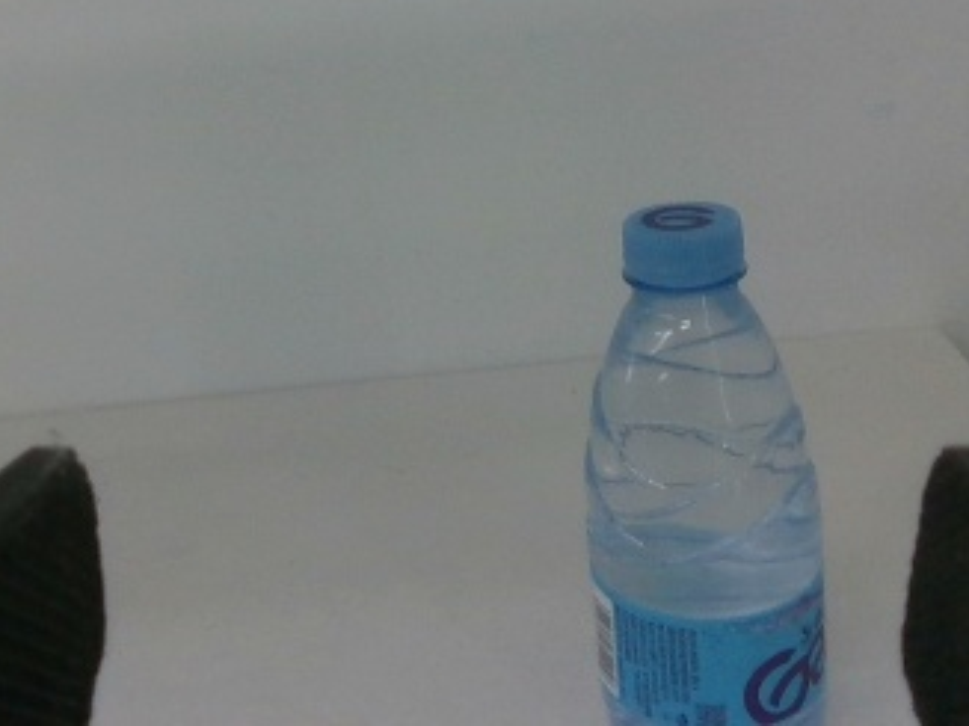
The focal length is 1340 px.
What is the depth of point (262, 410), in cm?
65.6
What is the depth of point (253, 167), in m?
0.639
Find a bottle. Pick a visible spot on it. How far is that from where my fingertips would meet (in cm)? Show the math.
Where the fingertips would meet: at (497, 560), depth ≈ 11.9 cm
Bottle: at (703, 475), depth ≈ 35.1 cm
Ahead = object depth − fingertip depth = 35.1 − 11.9 = 23.2 cm
Right of the fingertips ≈ 6.8 cm
Down from the fingertips ≈ 4.0 cm
Total distance = √(ahead² + right² + down²) = √(23.2² + 6.8² + 4.0²) = 24.5 cm
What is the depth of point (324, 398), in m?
0.660
